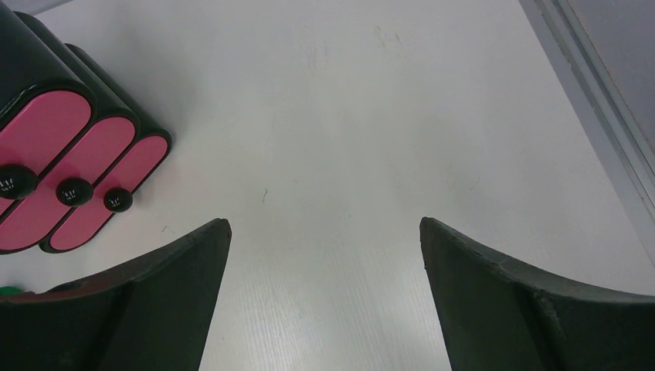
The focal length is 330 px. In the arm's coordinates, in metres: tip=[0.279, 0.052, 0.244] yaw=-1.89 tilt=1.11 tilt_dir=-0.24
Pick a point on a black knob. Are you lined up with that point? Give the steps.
Black knob: at (19, 181)
Spot straight below the gripper: (359, 244)
Gap right in the picture ≈ -0.269 m
Gap up in the picture ≈ 0.048 m
Picture right, in the arm's axes = (cos(yaw), sin(yaw)) = (cos(-1.89), sin(-1.89)) = (-0.314, -0.949)
Picture up, in the arm's axes = (-sin(yaw), cos(yaw)) = (0.949, -0.314)
Move = gap right · picture right + gap up · picture up = -0.269 · (-0.314, -0.949) + 0.048 · (0.949, -0.314) = (0.130, 0.240) m
Target = tip + move = (0.279, 0.052) + (0.130, 0.240) = (0.409, 0.292) m
Distance to move = √(0.130² + 0.240²) = 0.273 m
Lined up (within 0.02 m)? 0.273 ≥ 0.02, so no
